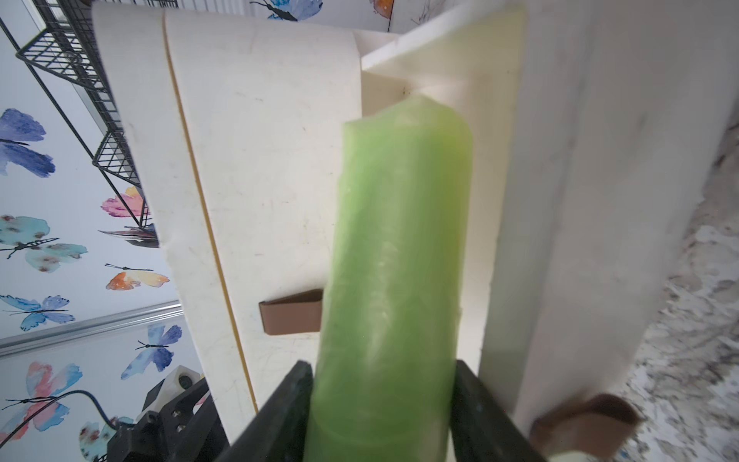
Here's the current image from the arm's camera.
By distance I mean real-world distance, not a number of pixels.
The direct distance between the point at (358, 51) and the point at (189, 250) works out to 11.9cm.
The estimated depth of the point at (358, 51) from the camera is 12.4cm.
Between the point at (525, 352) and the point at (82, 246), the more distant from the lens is the point at (82, 246).
